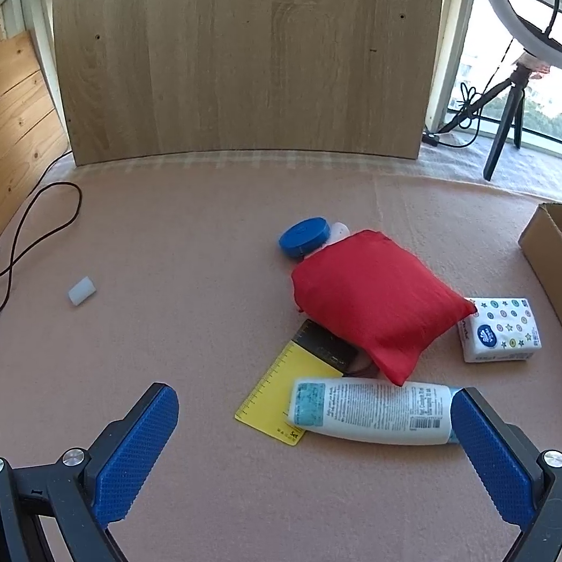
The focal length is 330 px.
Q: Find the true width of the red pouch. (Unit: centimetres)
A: about 11.7 cm
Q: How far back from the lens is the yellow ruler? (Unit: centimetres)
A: about 24.0 cm
